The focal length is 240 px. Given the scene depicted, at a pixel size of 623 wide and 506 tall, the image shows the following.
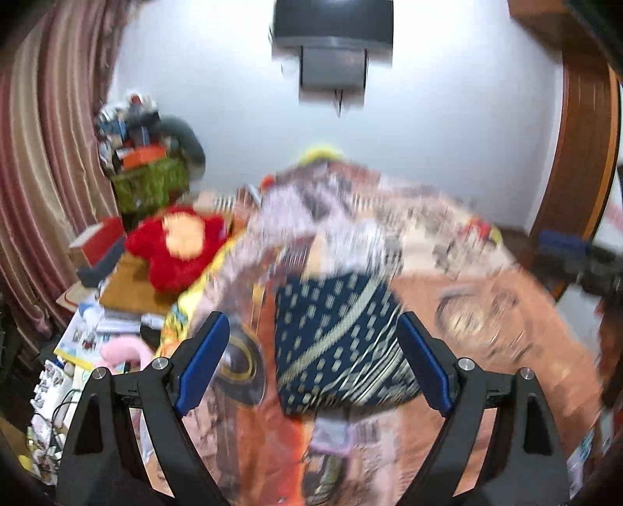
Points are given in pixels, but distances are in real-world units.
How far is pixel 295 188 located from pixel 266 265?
1.161 feet

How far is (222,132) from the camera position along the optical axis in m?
1.442

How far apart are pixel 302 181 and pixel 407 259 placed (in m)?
0.457

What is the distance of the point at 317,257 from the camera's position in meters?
0.546

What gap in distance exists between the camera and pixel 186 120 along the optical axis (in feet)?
4.481

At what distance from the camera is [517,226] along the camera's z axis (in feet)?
5.754

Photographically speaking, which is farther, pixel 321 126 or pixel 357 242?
pixel 321 126

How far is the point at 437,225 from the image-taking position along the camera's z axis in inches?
24.14

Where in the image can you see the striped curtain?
(42,164)

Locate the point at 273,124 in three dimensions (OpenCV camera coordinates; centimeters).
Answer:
(-26.1, -84.8, 142.5)

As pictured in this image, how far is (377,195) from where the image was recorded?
800mm

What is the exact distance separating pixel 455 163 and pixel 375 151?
0.662m

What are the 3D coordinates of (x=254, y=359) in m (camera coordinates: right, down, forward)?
(-0.087, 0.164, 0.329)

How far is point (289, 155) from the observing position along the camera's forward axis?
1552 millimetres

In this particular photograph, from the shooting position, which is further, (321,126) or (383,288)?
(321,126)

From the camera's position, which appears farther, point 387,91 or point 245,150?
point 245,150

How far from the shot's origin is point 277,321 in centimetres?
35.2

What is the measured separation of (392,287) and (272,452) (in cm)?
38.1
